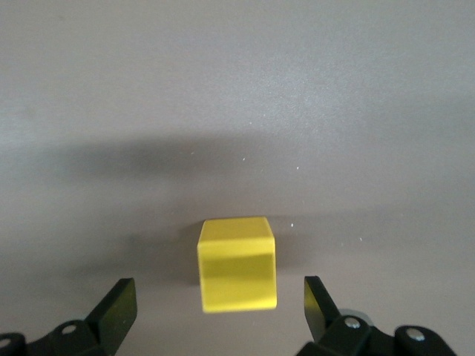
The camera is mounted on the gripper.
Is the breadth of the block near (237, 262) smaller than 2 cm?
no
